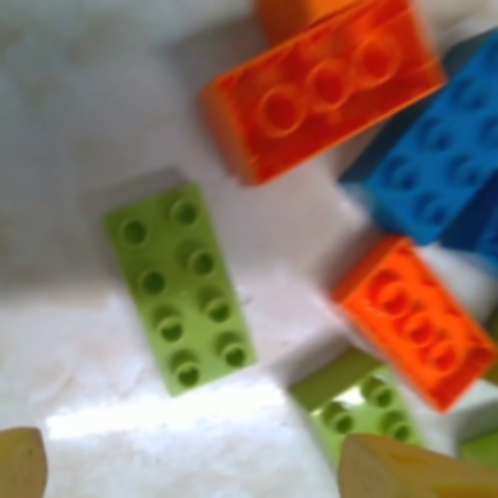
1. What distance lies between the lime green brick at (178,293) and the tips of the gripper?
~0.059 meters
